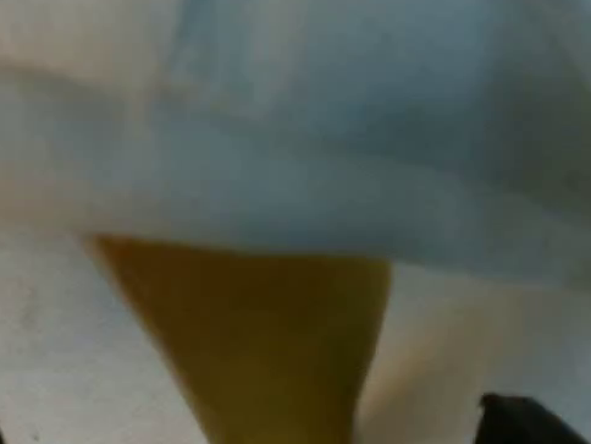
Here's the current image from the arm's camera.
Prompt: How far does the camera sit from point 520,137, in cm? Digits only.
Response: 15

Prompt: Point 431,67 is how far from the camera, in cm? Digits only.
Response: 14

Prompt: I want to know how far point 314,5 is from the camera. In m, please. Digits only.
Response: 0.13

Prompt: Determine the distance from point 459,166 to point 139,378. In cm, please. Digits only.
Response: 5

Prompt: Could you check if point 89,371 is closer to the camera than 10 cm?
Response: no

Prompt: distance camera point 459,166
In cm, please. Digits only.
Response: 14

